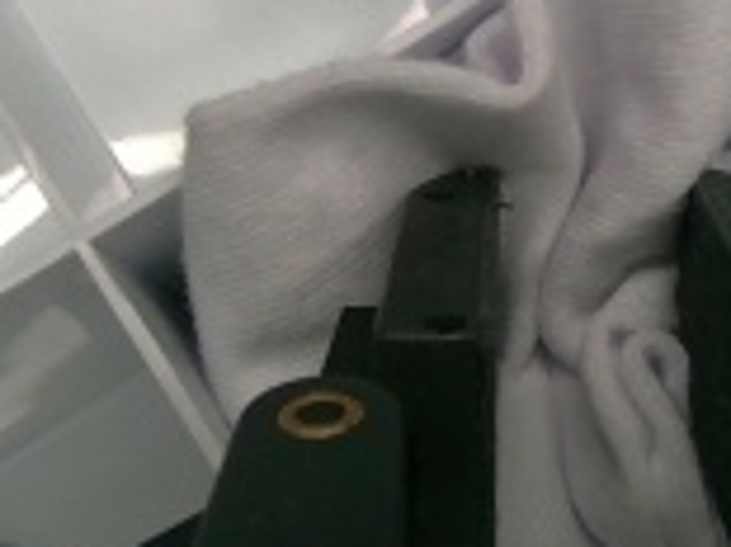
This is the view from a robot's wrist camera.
Find a white cloth. Give the pixel, then the depth in cm. It may not be in the frame, in which case answer N/A.
Answer:
x=601, y=58, 11.3 centimetres
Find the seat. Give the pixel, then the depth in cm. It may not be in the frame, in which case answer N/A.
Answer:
N/A
